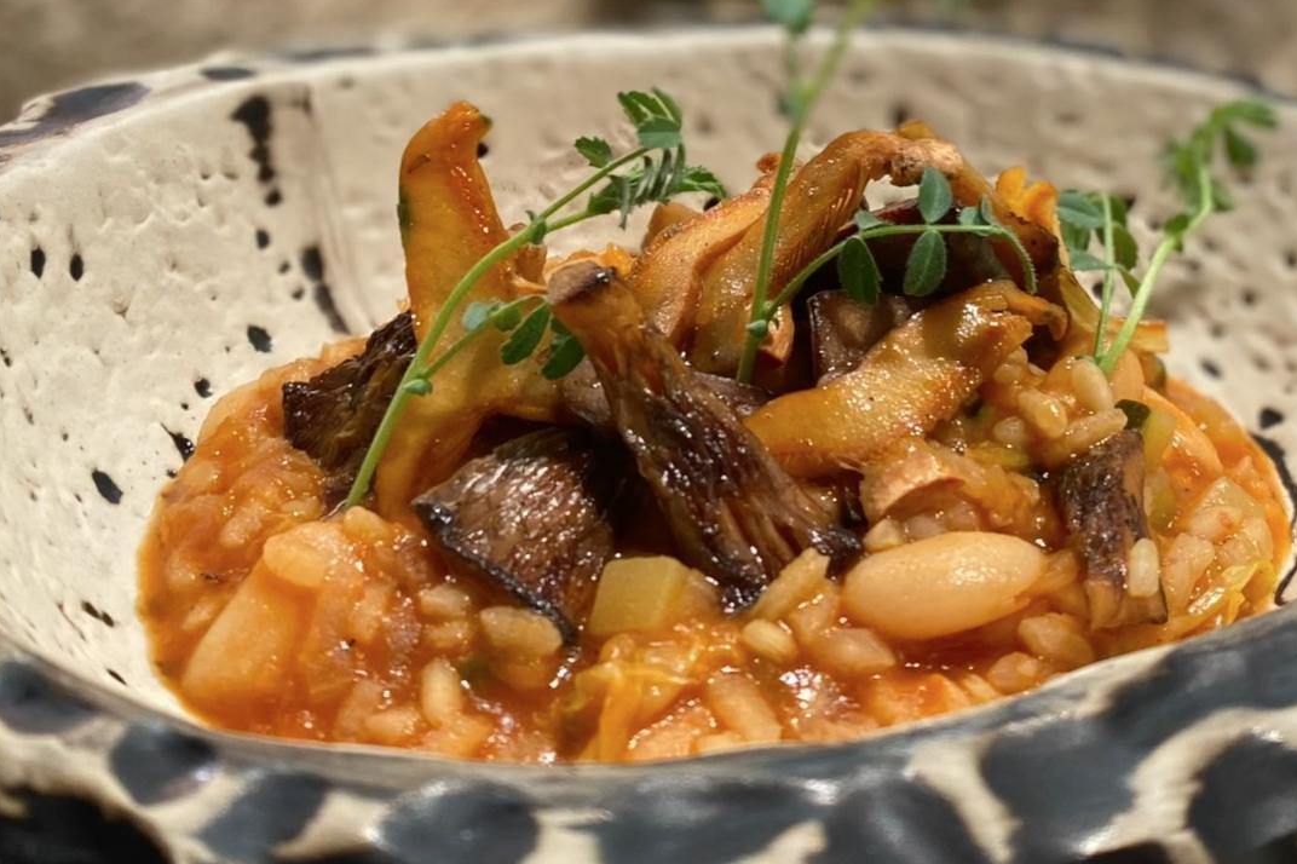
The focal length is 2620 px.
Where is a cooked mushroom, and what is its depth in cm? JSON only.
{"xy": [433, 274], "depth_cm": 23.3}
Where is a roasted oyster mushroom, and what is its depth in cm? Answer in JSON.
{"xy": [692, 443], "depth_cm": 21.9}
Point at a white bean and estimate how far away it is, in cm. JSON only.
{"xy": [941, 583], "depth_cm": 21.3}
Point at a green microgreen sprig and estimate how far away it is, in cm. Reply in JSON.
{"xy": [791, 3], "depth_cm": 24.2}
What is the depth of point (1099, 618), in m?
0.216
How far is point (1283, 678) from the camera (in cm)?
18.8
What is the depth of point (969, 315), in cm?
23.3
